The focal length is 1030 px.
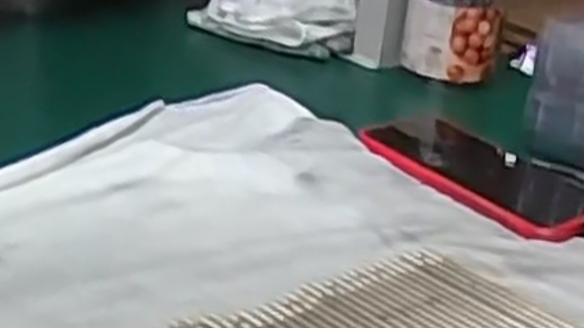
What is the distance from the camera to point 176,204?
0.58m

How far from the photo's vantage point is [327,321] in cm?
48.4

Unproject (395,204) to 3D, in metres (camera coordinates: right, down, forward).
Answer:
(0.061, 0.024, 0.610)

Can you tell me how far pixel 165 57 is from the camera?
0.86 m

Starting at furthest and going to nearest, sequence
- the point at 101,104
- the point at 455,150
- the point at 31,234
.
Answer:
the point at 101,104
the point at 455,150
the point at 31,234

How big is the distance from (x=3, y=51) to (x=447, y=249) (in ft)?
1.57

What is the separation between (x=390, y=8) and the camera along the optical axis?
80.3 cm

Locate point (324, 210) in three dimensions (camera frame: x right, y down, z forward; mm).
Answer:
(19, 27, 598)

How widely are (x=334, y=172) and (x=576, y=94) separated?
17.3 centimetres

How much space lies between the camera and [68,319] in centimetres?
46.8

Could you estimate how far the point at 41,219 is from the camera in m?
0.55

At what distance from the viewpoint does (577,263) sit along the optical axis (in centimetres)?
54.9

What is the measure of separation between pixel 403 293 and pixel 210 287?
97 mm

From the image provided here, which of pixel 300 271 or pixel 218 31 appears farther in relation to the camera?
pixel 218 31

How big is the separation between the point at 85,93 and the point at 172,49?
3.23 inches

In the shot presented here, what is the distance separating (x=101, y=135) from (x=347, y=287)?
0.688 ft

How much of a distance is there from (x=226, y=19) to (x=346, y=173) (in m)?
0.26

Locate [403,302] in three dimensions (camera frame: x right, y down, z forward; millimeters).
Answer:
(55, 68, 508)

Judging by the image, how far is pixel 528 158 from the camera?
0.70 meters

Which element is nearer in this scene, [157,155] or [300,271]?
[300,271]

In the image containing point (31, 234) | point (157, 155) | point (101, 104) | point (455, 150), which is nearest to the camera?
point (31, 234)

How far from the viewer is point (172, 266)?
0.52m

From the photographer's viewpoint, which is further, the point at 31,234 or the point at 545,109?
the point at 545,109
